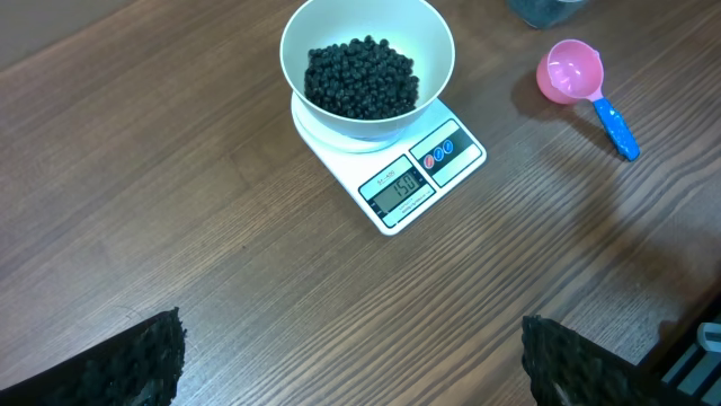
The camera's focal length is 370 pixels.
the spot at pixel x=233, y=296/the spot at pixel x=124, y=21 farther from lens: The spot at pixel x=124, y=21
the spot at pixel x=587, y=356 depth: 7 cm
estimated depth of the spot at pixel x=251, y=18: 49 cm
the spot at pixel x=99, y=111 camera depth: 44 cm
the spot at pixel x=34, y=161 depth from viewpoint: 42 cm
